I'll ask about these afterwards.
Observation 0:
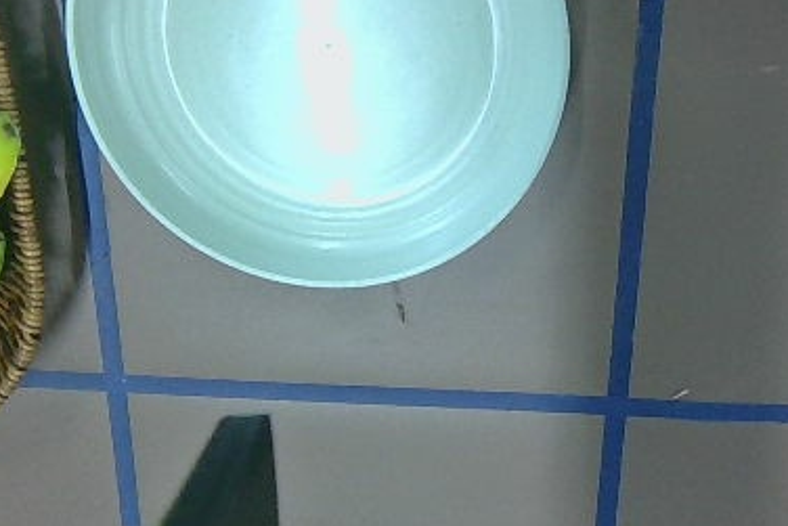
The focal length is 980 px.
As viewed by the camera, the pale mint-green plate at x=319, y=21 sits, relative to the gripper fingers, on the left.
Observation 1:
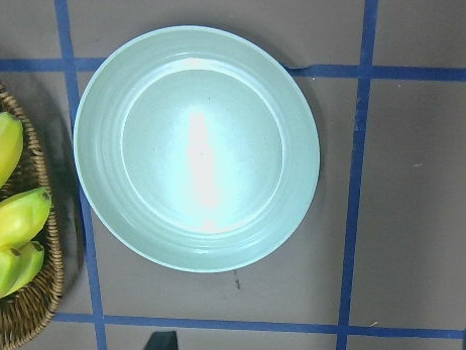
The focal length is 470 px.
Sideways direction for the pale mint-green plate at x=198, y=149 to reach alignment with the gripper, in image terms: right.
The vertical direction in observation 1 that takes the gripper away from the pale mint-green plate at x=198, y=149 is down.
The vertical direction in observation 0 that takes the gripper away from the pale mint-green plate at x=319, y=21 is down.
